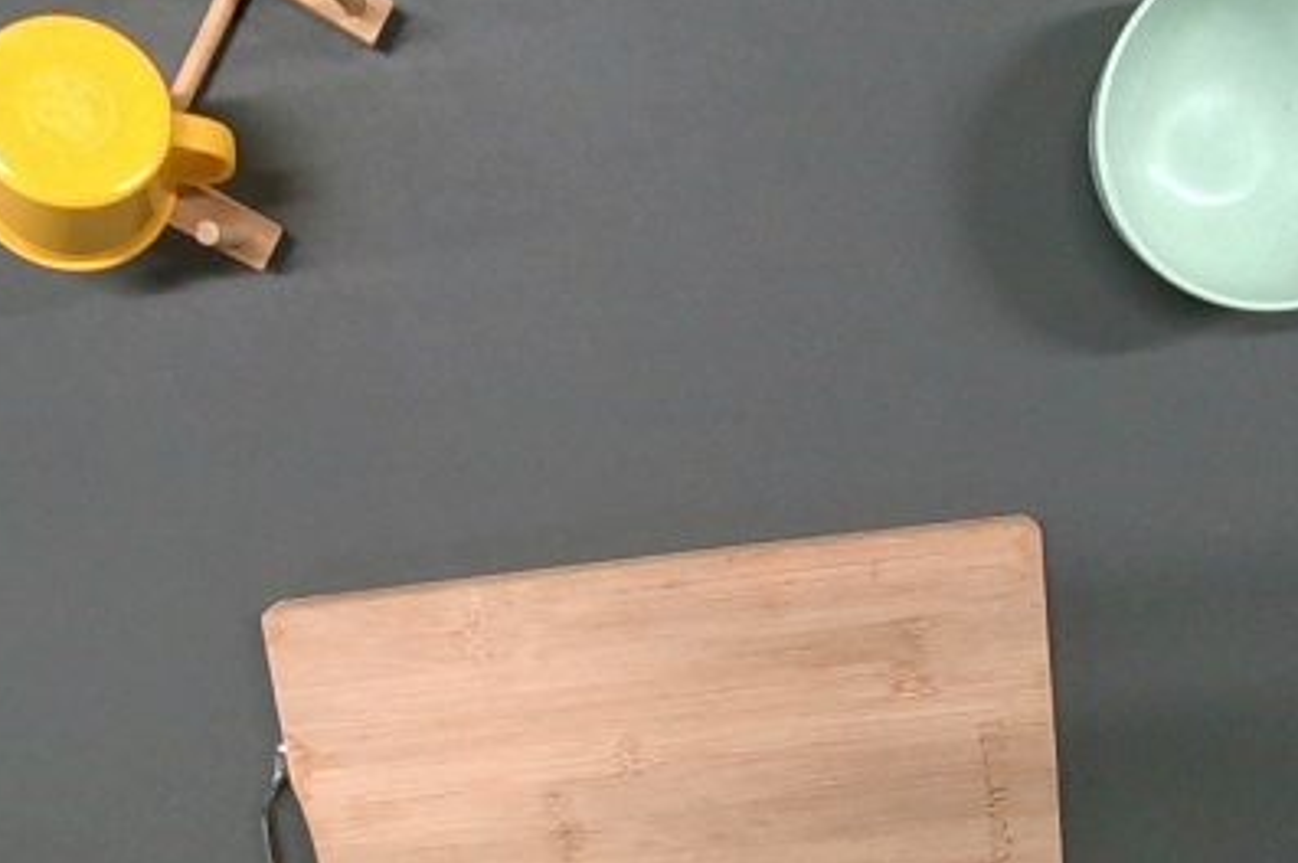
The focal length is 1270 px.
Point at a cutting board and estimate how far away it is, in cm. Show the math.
Position in the image: (622, 799)
Edges: (314, 851), (1055, 776)
Apparent size = sqrt((1055 - 314)^2 + (851 - 776)^2) = 745 px
True size: about 32.4 cm
Distance from the camera = focal length * true size / apparent size = 1270 * 32.4 / 745 = 55.2 cm
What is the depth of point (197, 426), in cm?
54.3
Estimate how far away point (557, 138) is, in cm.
51.3
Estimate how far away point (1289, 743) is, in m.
0.543
